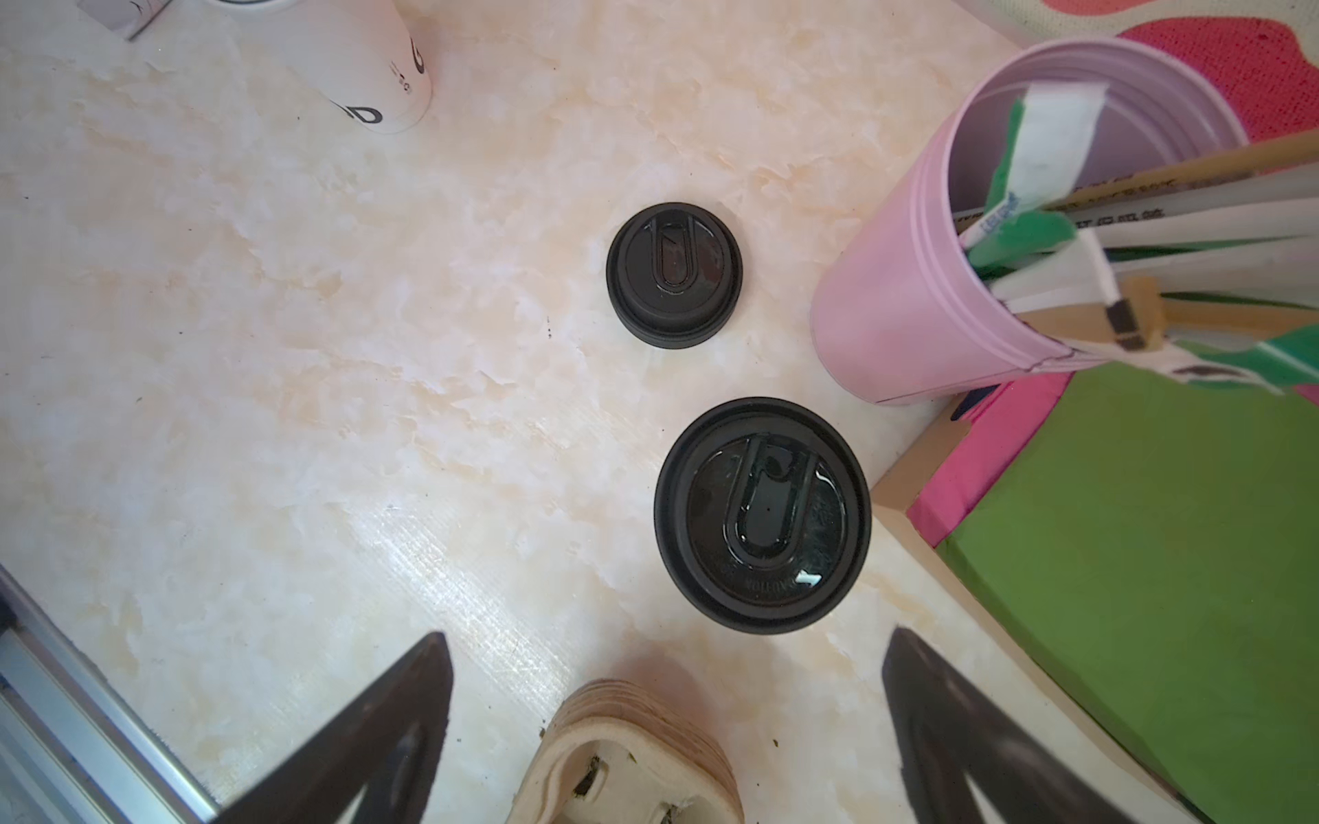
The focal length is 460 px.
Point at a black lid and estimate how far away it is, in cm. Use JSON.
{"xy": [762, 502], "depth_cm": 17.9}
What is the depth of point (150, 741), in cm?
29.3
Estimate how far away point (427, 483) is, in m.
0.306
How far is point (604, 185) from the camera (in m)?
0.326
